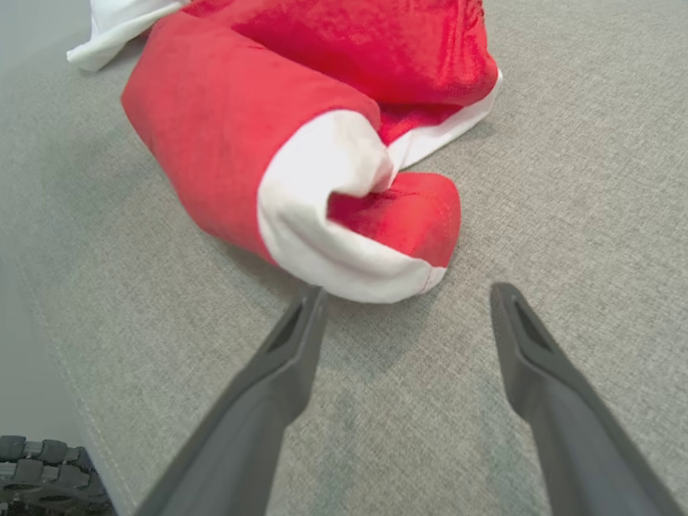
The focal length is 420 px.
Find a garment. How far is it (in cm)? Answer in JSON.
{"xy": [316, 74], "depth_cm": 14.5}
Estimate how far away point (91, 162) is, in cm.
25.2
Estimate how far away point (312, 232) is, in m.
0.104
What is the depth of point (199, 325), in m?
0.168
